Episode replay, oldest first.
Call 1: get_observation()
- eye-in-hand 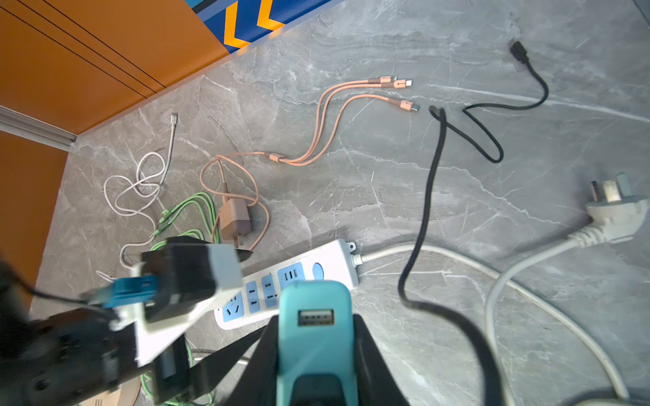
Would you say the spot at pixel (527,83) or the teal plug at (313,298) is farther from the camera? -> spot at pixel (527,83)
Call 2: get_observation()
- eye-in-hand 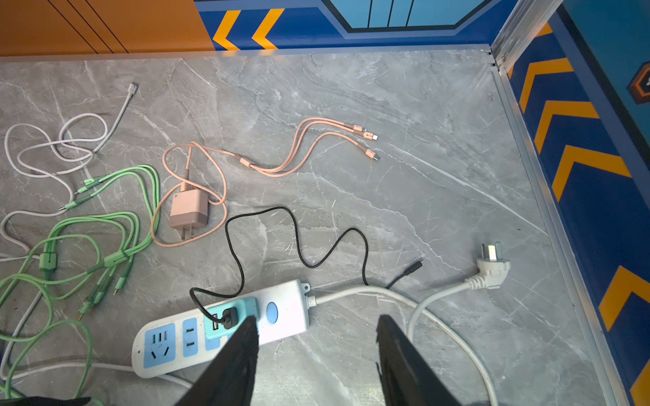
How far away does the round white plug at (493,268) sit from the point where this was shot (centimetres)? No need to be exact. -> 26
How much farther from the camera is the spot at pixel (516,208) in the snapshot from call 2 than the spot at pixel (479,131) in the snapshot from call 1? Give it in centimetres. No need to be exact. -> 6
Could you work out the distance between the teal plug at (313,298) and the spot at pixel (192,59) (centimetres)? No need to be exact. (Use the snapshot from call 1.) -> 60
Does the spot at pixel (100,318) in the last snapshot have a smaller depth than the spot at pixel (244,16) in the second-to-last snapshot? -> yep
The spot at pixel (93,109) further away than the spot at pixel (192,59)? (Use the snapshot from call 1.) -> yep
